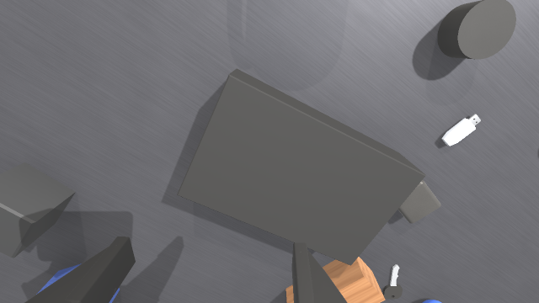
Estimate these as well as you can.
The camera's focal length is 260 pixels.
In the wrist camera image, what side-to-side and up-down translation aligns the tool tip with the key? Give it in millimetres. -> Right 152mm, down 169mm.
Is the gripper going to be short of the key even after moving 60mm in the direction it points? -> Yep.
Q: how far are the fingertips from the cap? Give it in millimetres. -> About 204mm.
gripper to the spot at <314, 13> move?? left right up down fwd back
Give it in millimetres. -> Right 49mm, up 93mm, forward 129mm.
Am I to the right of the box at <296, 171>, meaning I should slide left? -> Nope.
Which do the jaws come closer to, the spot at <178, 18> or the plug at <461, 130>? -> The spot at <178, 18>.
